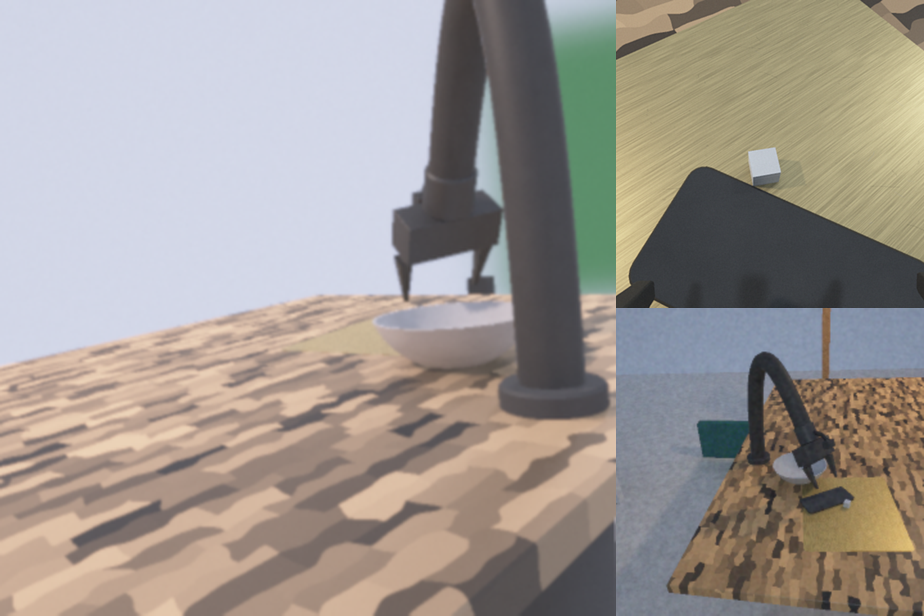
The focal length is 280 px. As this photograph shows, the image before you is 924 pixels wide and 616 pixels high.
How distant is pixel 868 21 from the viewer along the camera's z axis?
258mm

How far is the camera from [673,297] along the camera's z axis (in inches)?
5.71

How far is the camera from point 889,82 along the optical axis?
0.743 ft

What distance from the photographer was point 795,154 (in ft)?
0.633

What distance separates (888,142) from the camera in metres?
0.202

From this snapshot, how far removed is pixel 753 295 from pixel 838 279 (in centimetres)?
4.7

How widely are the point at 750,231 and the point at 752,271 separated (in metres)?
0.022

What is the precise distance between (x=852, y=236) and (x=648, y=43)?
0.215m

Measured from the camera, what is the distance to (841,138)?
0.201 meters

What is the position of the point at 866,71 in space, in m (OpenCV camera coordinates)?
(0.082, -0.071, 0.231)

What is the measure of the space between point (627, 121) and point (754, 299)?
0.145 metres

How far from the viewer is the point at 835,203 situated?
0.588 ft

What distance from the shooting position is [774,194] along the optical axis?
0.180 metres

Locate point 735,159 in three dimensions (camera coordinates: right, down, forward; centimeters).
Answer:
(-2.4, 0.4, 18.9)

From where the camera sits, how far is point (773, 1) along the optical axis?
261 millimetres

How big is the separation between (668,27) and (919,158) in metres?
0.229

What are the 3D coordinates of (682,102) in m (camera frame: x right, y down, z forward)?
(-0.064, -0.038, 0.206)
